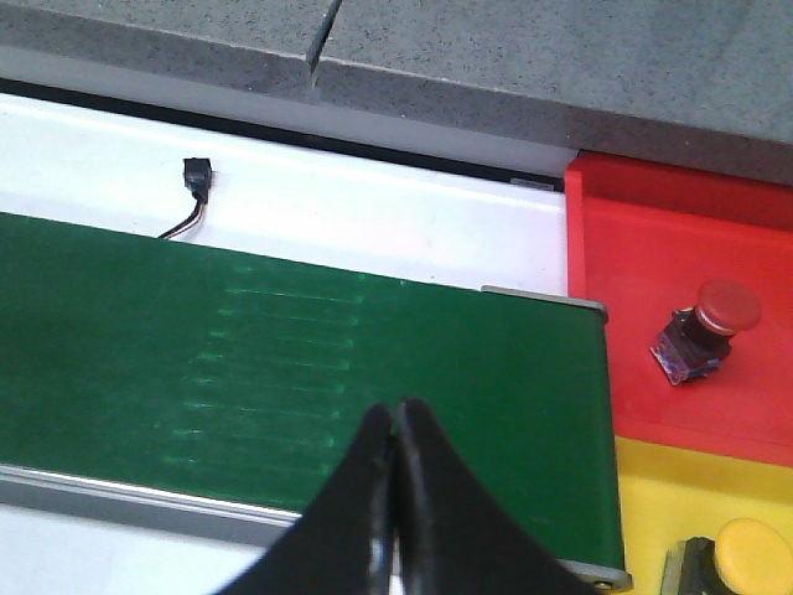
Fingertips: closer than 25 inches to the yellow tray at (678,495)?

yep

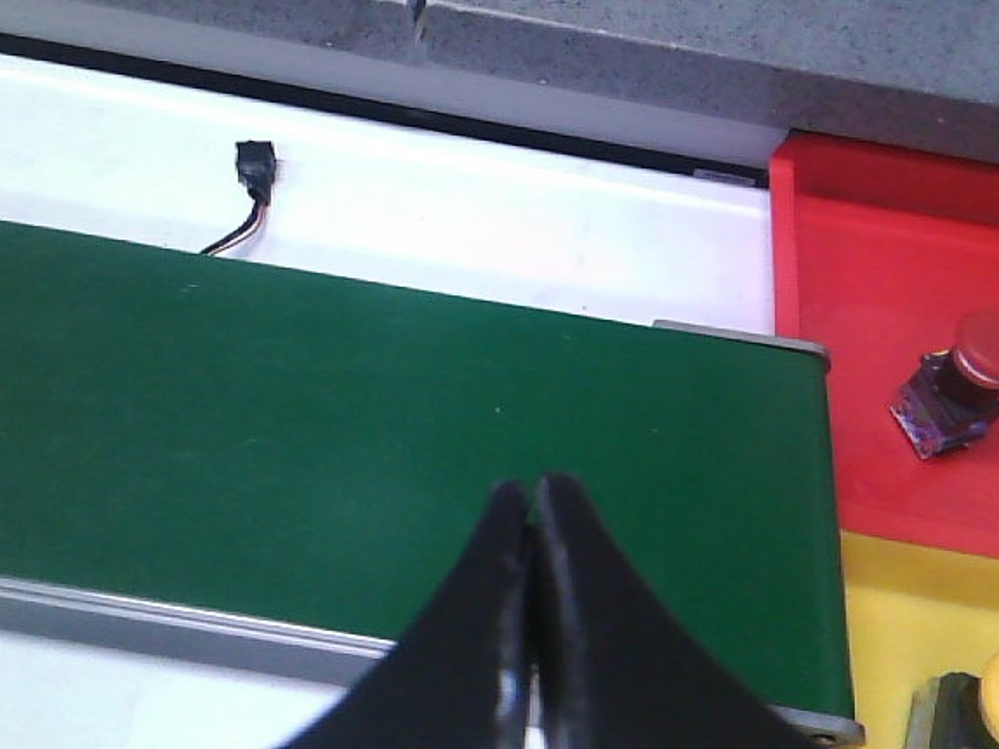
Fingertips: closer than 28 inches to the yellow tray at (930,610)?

yep

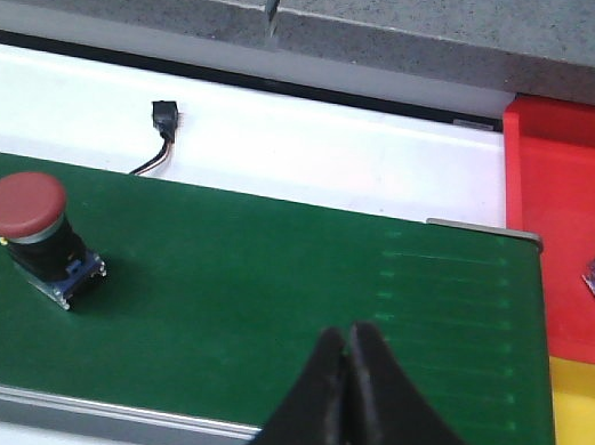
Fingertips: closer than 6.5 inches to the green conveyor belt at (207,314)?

nope

